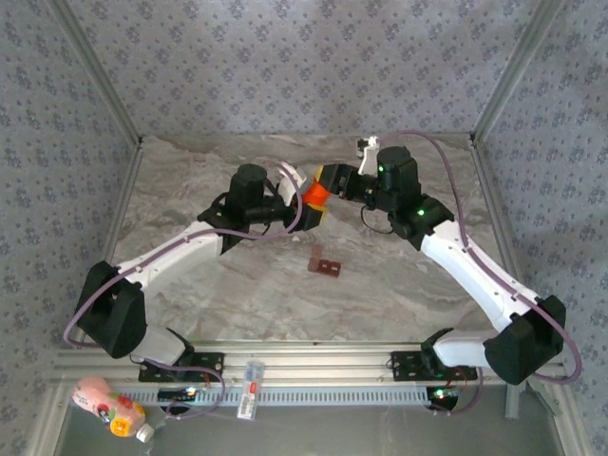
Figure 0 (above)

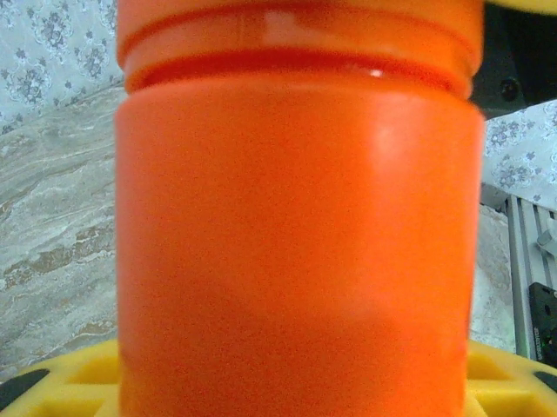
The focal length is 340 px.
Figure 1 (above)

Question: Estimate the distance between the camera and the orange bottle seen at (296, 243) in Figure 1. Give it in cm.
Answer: 4.4 cm

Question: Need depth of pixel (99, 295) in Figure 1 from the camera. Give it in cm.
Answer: 33.5 cm

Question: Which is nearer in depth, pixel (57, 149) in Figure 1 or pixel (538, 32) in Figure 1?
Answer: pixel (538, 32) in Figure 1

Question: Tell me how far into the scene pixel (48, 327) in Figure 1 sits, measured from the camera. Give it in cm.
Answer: 30.5 cm

